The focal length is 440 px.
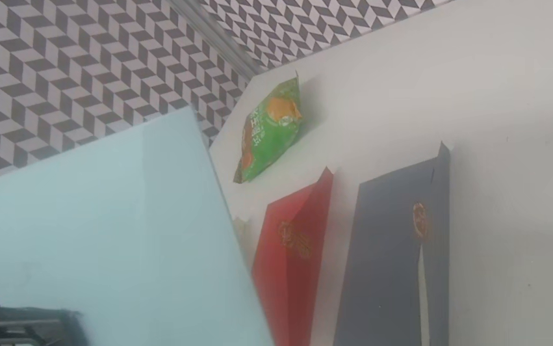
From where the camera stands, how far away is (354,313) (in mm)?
369

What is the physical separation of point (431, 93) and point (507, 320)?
0.807ft

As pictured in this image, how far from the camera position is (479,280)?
0.985 ft

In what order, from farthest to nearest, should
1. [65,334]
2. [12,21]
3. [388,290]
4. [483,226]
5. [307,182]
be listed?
1. [12,21]
2. [307,182]
3. [388,290]
4. [483,226]
5. [65,334]

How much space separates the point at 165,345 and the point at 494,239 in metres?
0.248

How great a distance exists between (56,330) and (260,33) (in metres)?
0.708

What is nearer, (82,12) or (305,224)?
(305,224)

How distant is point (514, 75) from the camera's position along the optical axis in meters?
0.378

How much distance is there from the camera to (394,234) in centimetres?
38.2

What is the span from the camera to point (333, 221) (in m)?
0.455

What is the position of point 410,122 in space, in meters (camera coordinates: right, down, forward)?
(0.148, -0.051, 0.452)

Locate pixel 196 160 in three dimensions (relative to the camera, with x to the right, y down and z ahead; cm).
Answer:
(-2.4, -0.4, 14.5)

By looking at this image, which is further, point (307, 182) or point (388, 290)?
point (307, 182)

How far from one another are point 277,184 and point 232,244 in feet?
1.407

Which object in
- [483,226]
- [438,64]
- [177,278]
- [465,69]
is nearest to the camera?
[177,278]

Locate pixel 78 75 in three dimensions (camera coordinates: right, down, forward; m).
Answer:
(-0.311, -0.150, 0.746)

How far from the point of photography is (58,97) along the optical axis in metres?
0.727

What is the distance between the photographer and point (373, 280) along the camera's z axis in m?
0.371

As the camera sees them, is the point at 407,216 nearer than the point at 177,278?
No

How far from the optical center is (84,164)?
15.8 cm

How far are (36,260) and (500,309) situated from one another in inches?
10.43

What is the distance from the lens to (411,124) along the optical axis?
17.65 inches

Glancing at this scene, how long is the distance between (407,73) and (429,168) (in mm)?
152
